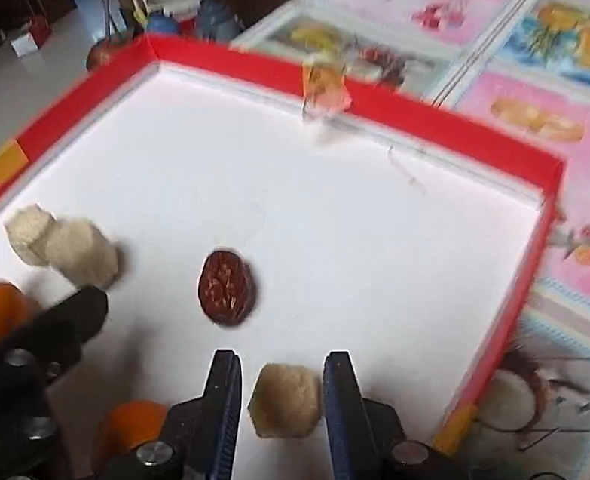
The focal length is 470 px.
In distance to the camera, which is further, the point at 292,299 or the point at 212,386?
the point at 292,299

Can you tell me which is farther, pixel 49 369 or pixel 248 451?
pixel 248 451

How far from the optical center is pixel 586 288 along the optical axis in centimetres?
15.3

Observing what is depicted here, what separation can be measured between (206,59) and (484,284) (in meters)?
0.195

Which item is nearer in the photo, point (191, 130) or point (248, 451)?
point (248, 451)

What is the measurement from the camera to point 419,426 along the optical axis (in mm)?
134

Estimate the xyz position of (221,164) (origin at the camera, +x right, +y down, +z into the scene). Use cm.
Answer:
(-3.5, -3.6, 21.8)

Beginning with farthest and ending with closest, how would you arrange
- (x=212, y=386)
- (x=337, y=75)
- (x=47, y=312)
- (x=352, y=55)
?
(x=352, y=55) > (x=337, y=75) > (x=47, y=312) > (x=212, y=386)

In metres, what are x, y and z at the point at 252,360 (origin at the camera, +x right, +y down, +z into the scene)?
(-0.014, 0.041, 0.155)

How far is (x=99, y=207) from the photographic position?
214mm

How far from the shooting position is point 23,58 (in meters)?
2.505

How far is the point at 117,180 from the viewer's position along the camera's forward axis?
0.734 ft

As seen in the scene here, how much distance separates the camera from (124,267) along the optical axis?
188mm

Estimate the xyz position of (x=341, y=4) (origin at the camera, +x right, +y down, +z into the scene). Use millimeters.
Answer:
(36, -177, 316)

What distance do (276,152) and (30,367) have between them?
15.0 centimetres

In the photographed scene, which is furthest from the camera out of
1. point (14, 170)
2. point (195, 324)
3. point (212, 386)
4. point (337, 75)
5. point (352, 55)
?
point (352, 55)

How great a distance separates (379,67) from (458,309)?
16.9 cm

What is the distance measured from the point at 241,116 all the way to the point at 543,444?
20.5 cm

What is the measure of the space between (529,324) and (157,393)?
0.443ft

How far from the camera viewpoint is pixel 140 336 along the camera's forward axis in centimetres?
16.6

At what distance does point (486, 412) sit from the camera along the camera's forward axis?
135 millimetres

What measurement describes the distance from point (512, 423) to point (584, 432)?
0.027 meters

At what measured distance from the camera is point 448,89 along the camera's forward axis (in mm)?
240
